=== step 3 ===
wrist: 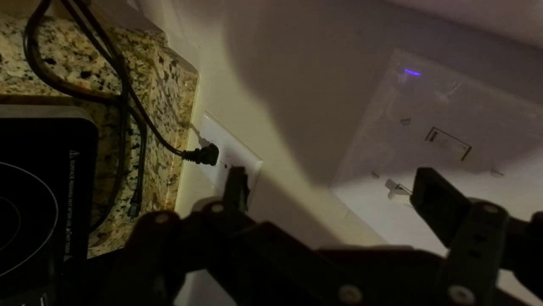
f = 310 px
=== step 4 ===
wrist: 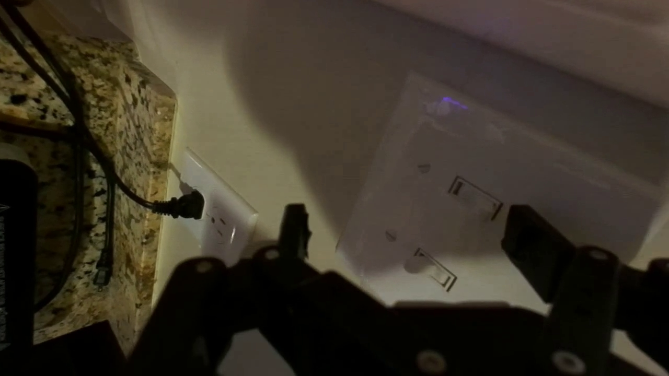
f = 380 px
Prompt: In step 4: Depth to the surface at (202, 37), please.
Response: 33.2cm

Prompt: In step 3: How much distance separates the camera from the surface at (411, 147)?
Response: 21.3cm

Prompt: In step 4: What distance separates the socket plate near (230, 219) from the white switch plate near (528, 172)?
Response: 25.2cm

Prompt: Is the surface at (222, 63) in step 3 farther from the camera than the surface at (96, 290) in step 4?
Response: nope

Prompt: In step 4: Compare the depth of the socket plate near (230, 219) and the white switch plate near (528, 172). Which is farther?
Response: the socket plate

